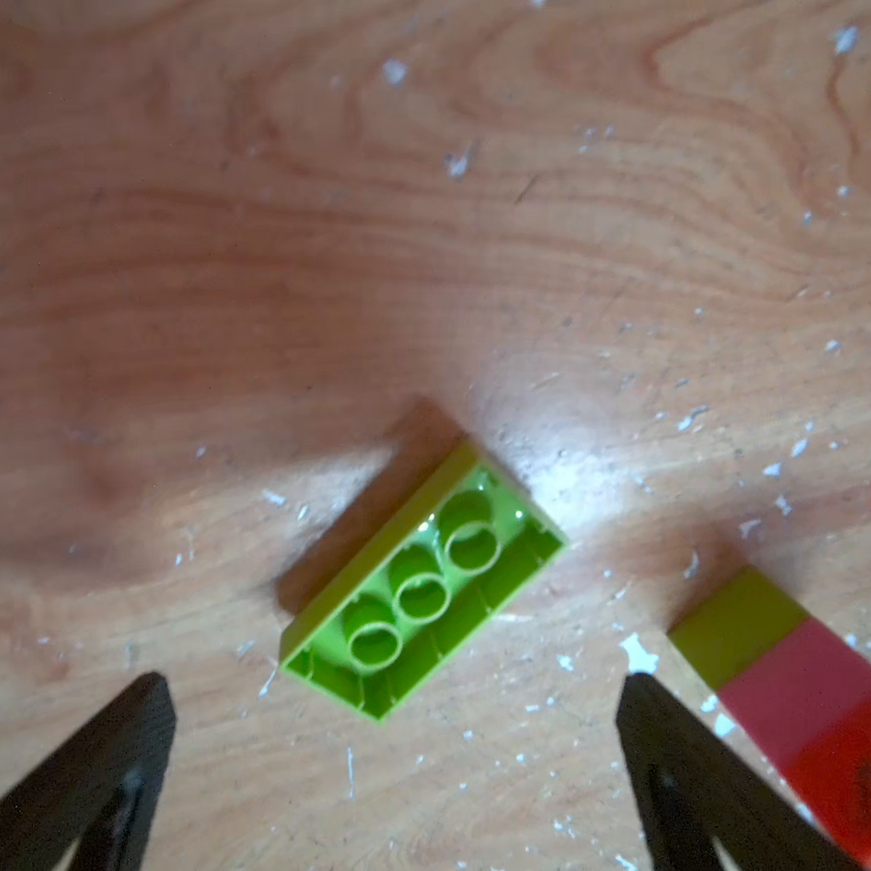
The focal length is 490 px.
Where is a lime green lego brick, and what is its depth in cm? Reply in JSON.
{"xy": [465, 542], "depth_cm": 11.3}
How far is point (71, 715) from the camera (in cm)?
12.0
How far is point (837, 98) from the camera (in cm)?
9.8
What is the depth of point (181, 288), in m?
0.090
